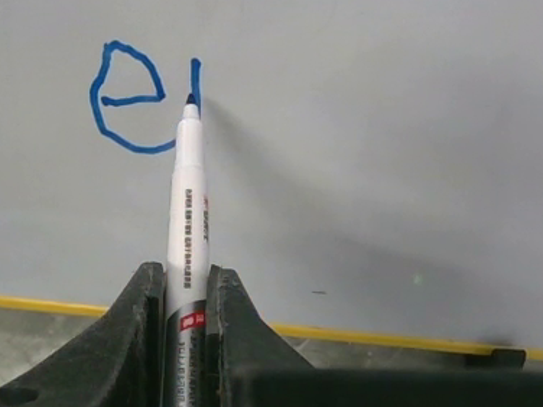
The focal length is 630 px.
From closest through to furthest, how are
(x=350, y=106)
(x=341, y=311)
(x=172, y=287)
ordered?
(x=172, y=287), (x=350, y=106), (x=341, y=311)

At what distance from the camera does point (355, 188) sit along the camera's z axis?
8.85 inches

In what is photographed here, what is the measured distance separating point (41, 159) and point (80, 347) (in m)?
0.14

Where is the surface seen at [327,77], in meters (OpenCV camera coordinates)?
(0.017, -0.039, 0.198)

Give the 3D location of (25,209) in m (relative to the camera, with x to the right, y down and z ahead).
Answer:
(-0.094, 0.002, 0.232)

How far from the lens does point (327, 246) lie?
9.54 inches

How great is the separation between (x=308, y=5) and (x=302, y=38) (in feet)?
0.03

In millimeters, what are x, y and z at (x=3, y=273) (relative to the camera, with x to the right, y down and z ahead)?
(-112, 29, 252)

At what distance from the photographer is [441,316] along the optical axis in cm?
26.7

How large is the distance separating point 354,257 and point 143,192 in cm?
8.5

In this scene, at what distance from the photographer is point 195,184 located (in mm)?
156

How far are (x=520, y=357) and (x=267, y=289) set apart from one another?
11.0 centimetres

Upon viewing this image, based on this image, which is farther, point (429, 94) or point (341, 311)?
point (341, 311)

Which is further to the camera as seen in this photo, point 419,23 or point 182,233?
point 419,23

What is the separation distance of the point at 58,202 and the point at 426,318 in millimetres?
157

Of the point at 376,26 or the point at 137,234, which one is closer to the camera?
the point at 376,26

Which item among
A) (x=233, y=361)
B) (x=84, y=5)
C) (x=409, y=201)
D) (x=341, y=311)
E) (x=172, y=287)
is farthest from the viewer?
(x=341, y=311)

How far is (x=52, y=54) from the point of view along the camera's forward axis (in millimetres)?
192

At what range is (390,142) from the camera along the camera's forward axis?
0.699 feet

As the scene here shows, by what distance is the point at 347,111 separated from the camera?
0.674ft

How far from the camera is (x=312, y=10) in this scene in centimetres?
18.4

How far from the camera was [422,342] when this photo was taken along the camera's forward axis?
0.28m

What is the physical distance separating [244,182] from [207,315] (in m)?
0.10
